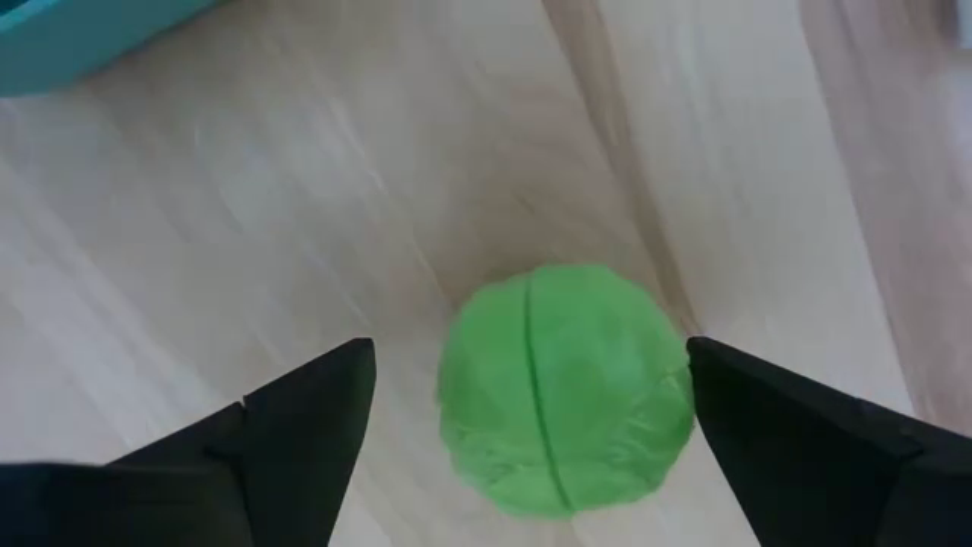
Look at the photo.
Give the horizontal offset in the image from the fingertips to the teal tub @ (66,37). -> It's 7.5 cm to the left.
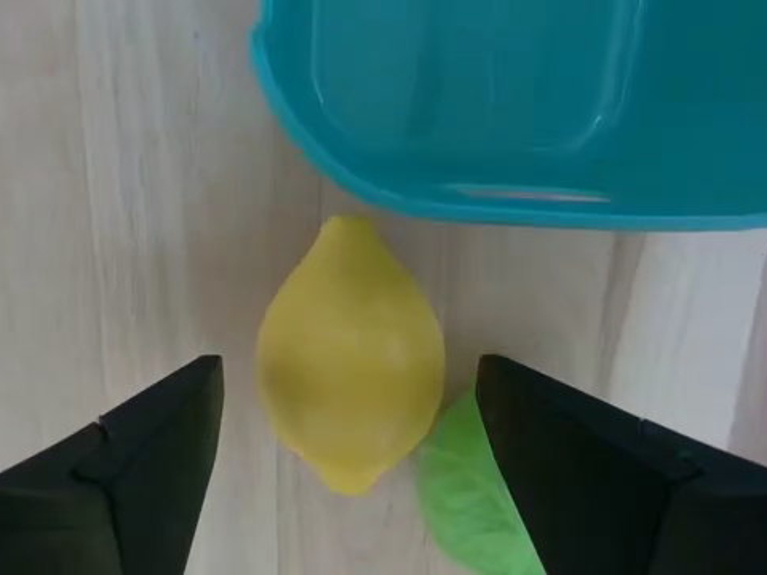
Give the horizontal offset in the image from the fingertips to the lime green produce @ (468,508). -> It's 2.9 cm to the right.
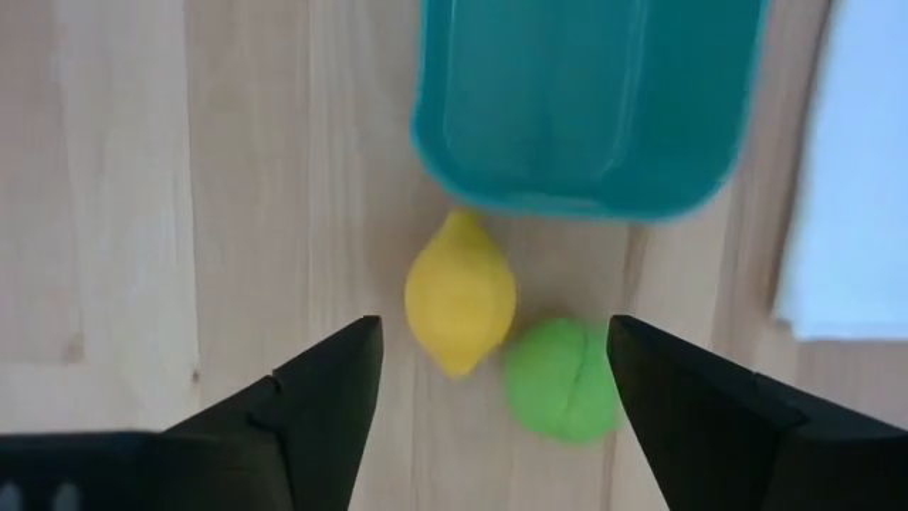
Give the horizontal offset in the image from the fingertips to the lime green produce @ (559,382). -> It's 2.9 cm to the right.
